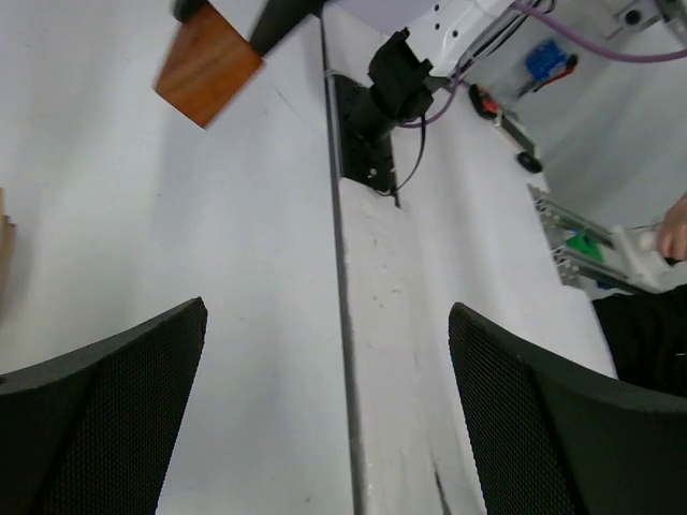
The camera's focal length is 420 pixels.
* **additional distance the arm bases at <378, 107> beyond the held block at <206, 64>:** 371 mm.
* **which nearer the surface at <461, 157> vs the surface at <323, 42>:** The surface at <323, 42>.
* **camera depth of the surface at <72, 401>:** 77 mm.
* **more distant of the surface at <315, 216> / the surface at <629, 121>:** The surface at <629, 121>.
* **the surface at <158, 365>/the surface at <479, 157> closer to camera:** The surface at <158, 365>.
* **the surface at <461, 157> distance from the arm bases at <378, 107>:** 283 mm.
